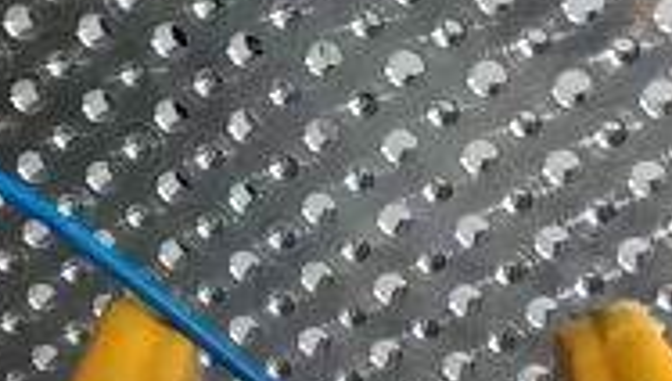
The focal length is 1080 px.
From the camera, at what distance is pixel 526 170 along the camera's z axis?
0.264 meters

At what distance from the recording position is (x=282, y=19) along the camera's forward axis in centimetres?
26.4

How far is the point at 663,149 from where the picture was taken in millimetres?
254

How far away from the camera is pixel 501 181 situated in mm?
266

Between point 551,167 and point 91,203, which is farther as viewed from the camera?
point 91,203

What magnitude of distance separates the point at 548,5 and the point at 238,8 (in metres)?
0.075

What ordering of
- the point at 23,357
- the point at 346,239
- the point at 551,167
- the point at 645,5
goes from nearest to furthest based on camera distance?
the point at 645,5 → the point at 551,167 → the point at 346,239 → the point at 23,357

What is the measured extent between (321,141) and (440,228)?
0.123 feet

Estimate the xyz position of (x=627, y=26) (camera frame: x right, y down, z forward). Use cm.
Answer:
(6.6, -3.7, 24.5)

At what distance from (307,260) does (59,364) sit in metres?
0.088

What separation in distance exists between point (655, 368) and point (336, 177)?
0.542 ft

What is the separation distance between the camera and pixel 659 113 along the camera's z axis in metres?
0.250

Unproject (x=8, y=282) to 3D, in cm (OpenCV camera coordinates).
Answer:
(-9.4, 2.6, 31.5)

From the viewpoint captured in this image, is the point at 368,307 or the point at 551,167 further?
the point at 368,307

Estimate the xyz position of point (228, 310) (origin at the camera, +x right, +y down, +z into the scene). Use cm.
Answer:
(-3.0, 3.3, 30.0)

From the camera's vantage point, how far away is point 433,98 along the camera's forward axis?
0.263 meters

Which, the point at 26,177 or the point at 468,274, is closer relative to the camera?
the point at 468,274

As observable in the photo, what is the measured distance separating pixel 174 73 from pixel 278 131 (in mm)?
30

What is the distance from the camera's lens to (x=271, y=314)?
298mm

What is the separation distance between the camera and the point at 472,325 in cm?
28.4

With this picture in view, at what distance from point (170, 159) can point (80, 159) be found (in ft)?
0.085

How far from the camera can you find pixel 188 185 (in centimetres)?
29.2

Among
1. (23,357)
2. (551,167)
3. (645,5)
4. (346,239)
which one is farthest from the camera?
(23,357)
